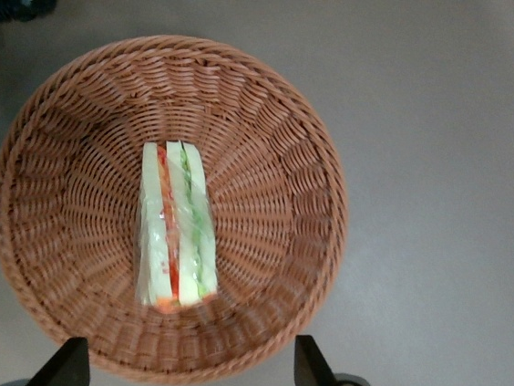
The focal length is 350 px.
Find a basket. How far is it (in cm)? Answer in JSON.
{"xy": [54, 137], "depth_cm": 29.6}
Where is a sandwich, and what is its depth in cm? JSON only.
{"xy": [175, 229], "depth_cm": 25.3}
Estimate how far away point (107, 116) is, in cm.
31.3
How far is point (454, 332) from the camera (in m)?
0.374
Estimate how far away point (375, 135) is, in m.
0.340
